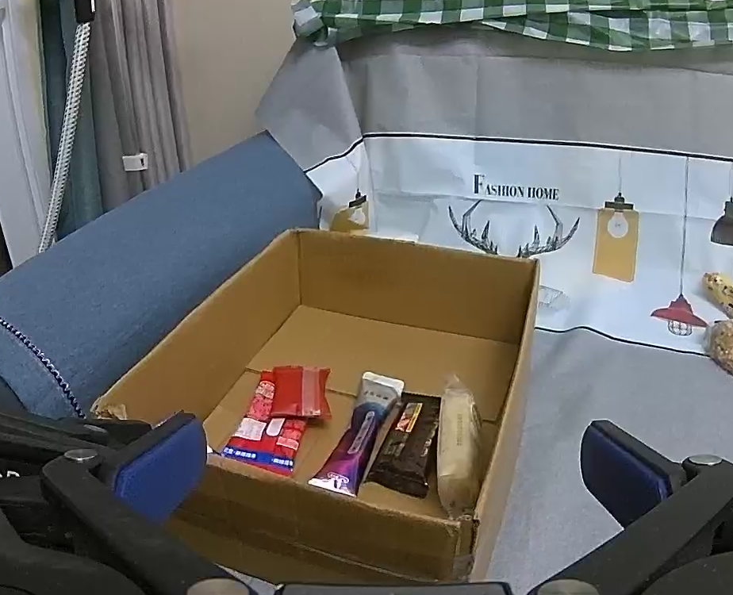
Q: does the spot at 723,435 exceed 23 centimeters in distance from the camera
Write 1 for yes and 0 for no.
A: 1
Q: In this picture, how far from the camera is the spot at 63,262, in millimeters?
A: Close to 530 millimeters.
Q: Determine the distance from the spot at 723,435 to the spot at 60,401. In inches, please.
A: Roughly 24 inches.
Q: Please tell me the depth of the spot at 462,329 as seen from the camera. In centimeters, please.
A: 64 centimeters, roughly.
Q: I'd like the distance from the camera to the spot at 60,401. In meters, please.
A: The depth is 0.43 meters.
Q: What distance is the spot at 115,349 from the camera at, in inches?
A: Depth: 19 inches.
